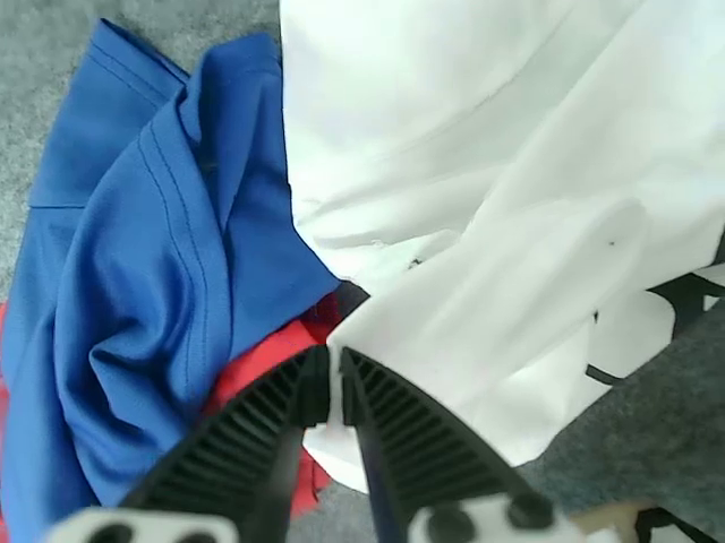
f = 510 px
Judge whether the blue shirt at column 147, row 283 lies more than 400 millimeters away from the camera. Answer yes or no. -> no
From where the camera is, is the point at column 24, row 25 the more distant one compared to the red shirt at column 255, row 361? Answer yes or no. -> yes
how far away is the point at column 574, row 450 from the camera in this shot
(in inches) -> around 8.7 inches
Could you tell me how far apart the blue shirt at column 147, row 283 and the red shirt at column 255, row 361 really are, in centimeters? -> around 5.2 centimeters
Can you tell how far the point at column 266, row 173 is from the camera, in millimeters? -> around 211 millimeters
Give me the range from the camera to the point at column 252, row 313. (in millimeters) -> around 201 millimeters
